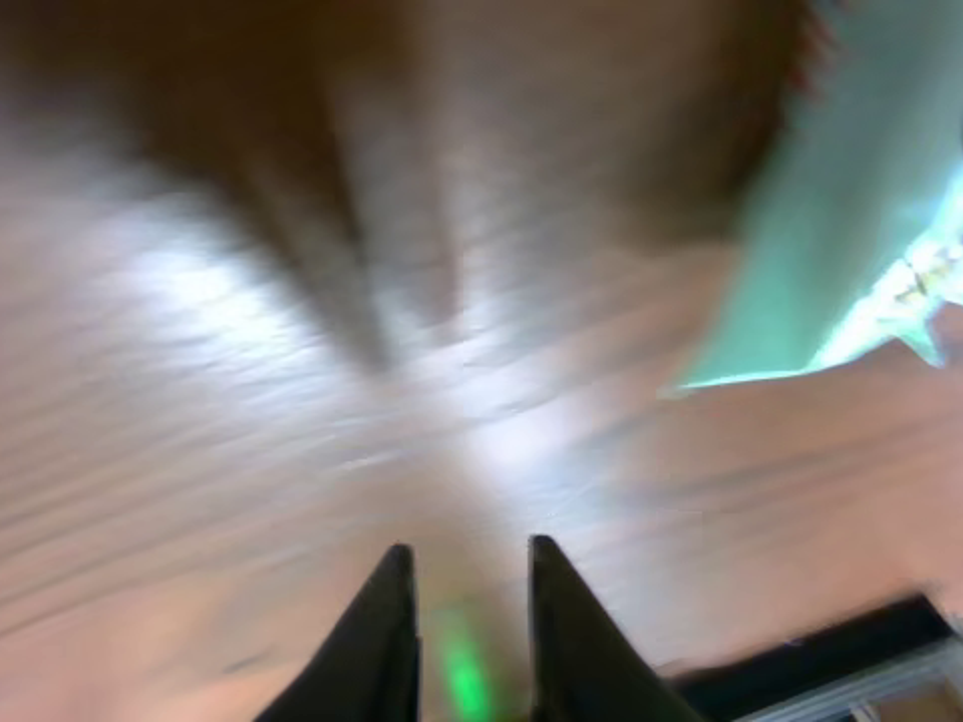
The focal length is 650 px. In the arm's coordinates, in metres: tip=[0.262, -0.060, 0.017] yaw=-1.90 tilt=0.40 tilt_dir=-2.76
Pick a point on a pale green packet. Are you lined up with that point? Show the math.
Pale green packet: at (871, 199)
Spot straight below the gripper: (409, 432)
Error right in the image ≈ 0.079 m
Error up in the image ≈ 0.038 m
Image right, in the arm's axes = (cos(yaw), sin(yaw)) = (cos(-1.90), sin(-1.90)) = (-0.323, -0.946)
Image up, in the arm's axes = (-sin(yaw), cos(yaw)) = (0.946, -0.323)
Move = error right × image right + error up × image up = 0.079 × (-0.323, -0.946) + 0.038 × (0.946, -0.323) = (0.010, -0.087) m
New position = tip + move = (0.262, -0.060) + (0.010, -0.087) = (0.272, -0.147) m
Distance to move = √(0.010² + (-0.087)²) = 0.088 m
Lined up (within 0.02 m)? 0.088 ≥ 0.02, so no
